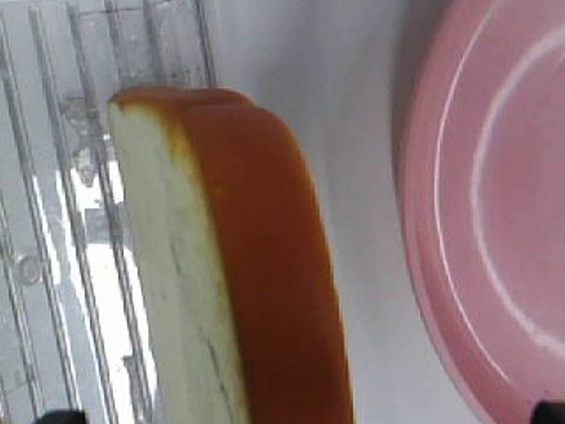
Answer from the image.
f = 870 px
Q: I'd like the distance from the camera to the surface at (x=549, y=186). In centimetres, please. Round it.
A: Around 27 centimetres.
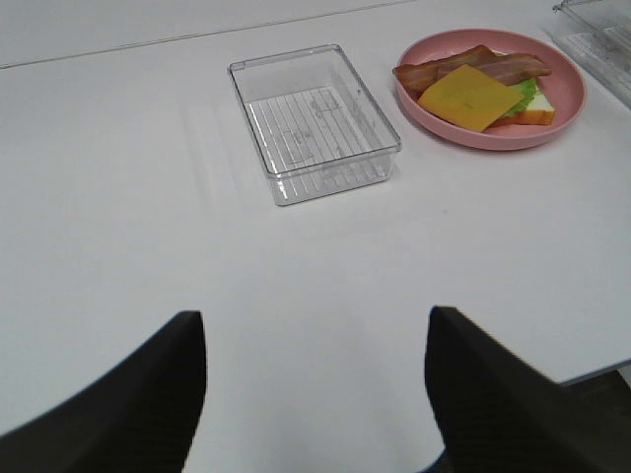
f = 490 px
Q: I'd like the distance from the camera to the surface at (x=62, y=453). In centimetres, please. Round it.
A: Around 6 centimetres.
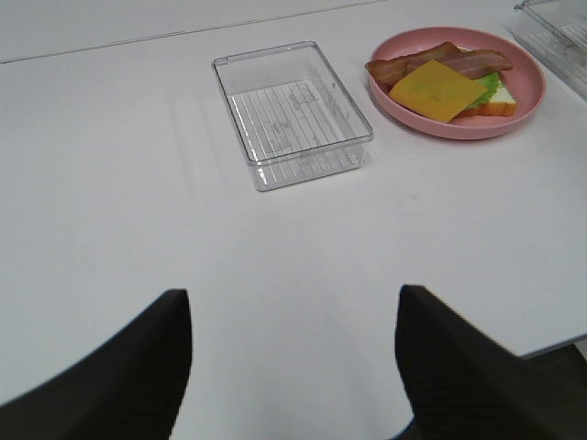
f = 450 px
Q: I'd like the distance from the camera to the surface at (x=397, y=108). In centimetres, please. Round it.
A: Around 52 centimetres.
